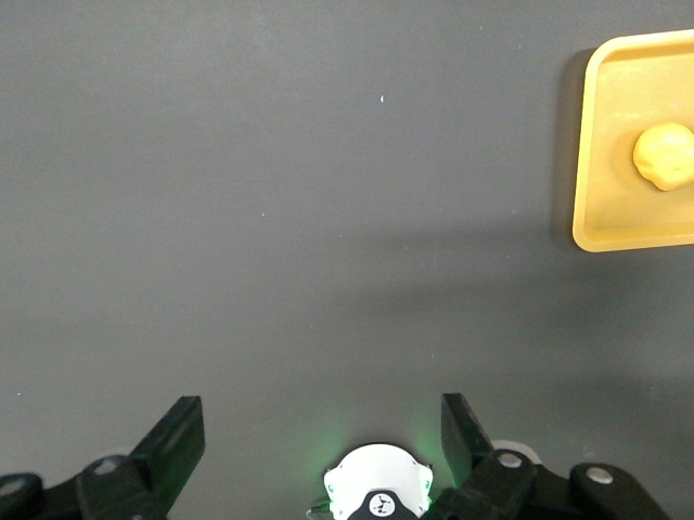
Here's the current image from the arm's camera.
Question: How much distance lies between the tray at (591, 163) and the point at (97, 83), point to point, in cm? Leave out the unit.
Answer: 64.2

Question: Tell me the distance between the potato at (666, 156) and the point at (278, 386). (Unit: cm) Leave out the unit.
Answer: 61.5

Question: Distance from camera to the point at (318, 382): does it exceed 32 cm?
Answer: yep

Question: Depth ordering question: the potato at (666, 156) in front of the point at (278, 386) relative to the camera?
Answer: yep

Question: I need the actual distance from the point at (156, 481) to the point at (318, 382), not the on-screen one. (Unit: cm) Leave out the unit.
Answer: 56.3

